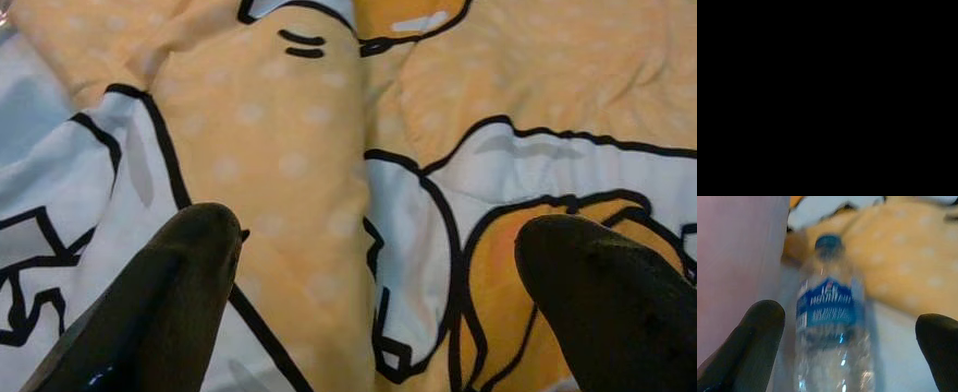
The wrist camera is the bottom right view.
**Which is nearer to the camera, would you say: the point at (942, 270) or the point at (939, 366)?**
point at (939, 366)

**The point at (825, 250) farther than the point at (863, 361) by? Answer in centimeters. Just the number.**
4.9

**depth from camera for the point at (722, 358)
Answer in centimeters. Just the number.**
6.2

